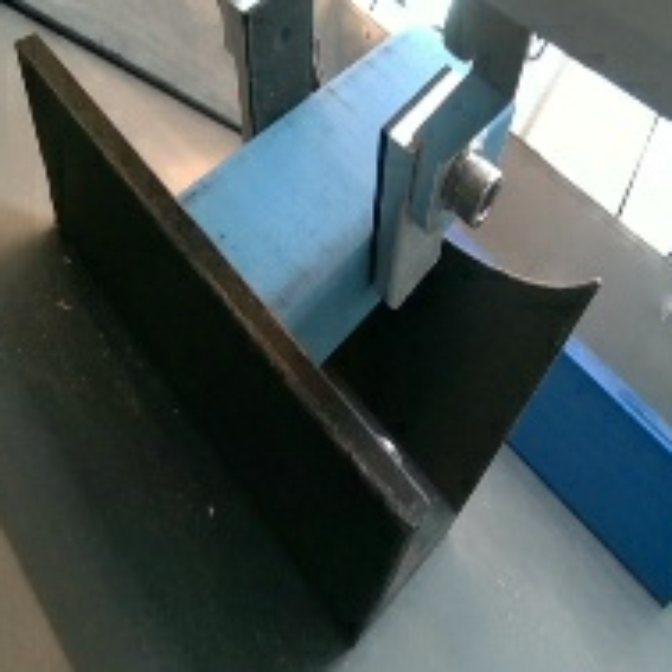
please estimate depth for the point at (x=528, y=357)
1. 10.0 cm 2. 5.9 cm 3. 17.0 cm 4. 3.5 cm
3
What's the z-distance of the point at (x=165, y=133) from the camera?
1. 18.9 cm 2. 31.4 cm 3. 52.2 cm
2
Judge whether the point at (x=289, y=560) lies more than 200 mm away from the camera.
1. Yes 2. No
2
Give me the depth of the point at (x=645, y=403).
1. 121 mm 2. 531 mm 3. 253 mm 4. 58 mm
2
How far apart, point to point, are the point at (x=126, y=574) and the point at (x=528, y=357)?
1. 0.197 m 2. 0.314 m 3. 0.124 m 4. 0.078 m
3
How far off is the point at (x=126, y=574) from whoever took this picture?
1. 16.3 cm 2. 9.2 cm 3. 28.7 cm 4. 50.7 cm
2
